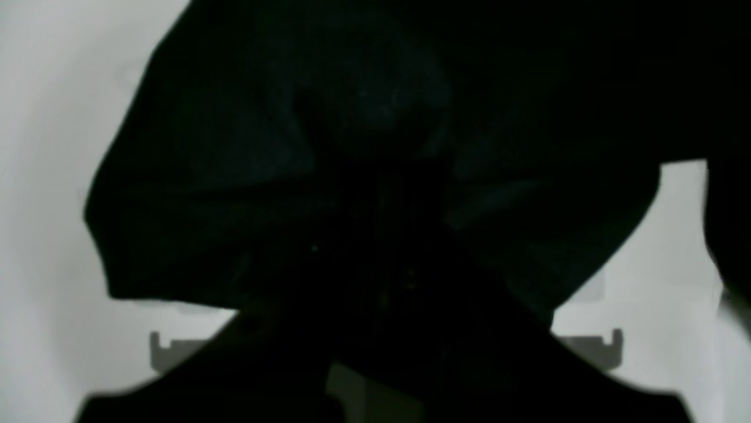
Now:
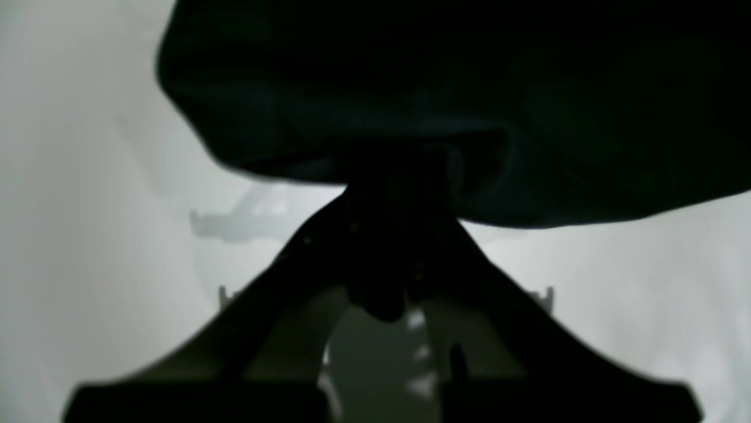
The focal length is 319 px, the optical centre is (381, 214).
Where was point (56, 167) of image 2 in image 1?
out of view
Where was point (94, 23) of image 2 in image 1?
out of view
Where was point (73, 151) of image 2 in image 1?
out of view
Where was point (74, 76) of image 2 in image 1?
out of view
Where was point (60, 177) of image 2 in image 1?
out of view
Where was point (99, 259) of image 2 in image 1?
out of view
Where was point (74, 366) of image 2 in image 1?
out of view
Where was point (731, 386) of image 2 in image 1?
out of view
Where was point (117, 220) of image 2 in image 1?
out of view
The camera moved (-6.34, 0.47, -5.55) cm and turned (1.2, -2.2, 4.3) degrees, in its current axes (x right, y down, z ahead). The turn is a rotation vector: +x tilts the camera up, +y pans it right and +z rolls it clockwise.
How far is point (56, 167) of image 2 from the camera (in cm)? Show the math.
Same point in image 1: out of view, so can't triangulate
Depth by eye: about 16.9 cm
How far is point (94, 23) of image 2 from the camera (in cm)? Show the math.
Same point in image 1: out of view, so can't triangulate
Depth by eye: about 16.1 cm
